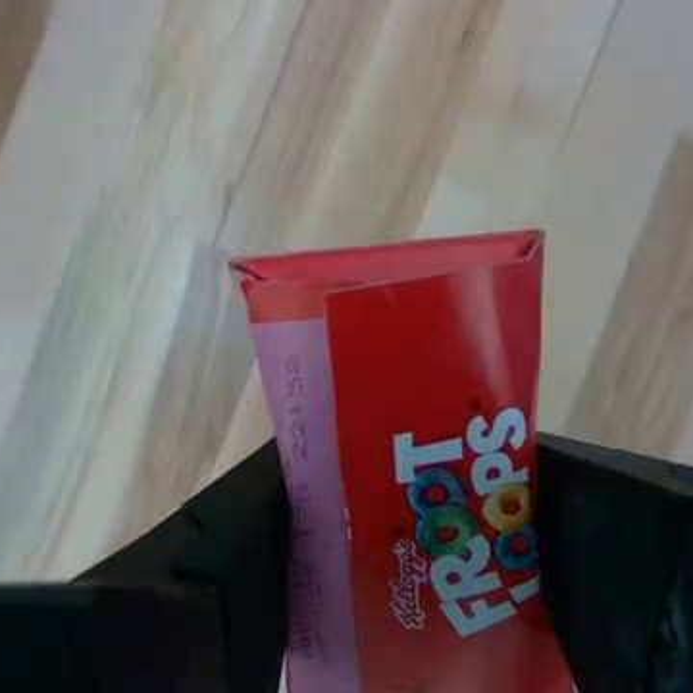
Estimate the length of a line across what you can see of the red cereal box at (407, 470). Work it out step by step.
Physical size ≈ 3.3 cm
Endpoints: (286, 478), (533, 462)
Apparent size = √((533 - 286)² + (478 - 462)²) = 248 px
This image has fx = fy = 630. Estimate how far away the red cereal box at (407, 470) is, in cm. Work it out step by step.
Distance = focal length · physical size / apparent size = 630 · 3.3 / 248 = 8.4 cm
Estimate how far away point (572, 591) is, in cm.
7.7
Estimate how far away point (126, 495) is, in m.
0.261
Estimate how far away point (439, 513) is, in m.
0.082
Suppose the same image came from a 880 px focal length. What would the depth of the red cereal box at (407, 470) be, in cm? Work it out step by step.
Distance = focal length · physical size / apparent size = 880 · 3.3 / 248 = 11.7 cm
